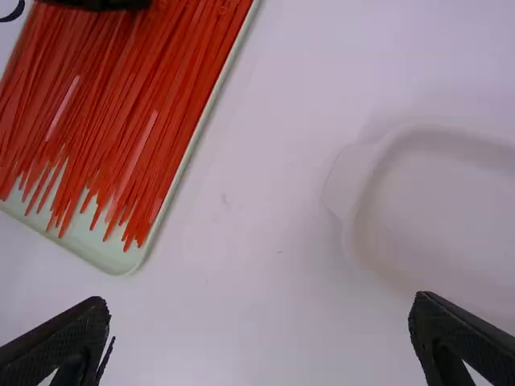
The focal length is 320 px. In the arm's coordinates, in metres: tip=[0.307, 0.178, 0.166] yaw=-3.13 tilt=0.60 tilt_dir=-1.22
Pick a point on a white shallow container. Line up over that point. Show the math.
White shallow container: at (438, 208)
Going straight down, the gripper lands at: (309, 256)
Gap right in the picture ~ 0.111 m
Gap up in the picture ~ 0.042 m
Picture right, in the arm's axes = (cos(yaw), sin(yaw)) = (cos(-3.13), sin(-3.13)) = (-1.000, -0.012)
Picture up, in the arm's axes = (-sin(yaw), cos(yaw)) = (0.012, -1.000)
Move = gap right * picture right + gap up * picture up = 0.111 * (-1.000, -0.012) + 0.042 * (0.012, -1.000) = (-0.110, -0.043) m
Target = tip + move = (0.307, 0.178) + (-0.110, -0.043) = (0.197, 0.135) m
Distance to move = sqrt((-0.110)**2 + (-0.043)**2) = 0.118 m
Lined up already (within 0.02 m)? 0.118 >= 0.02, so no
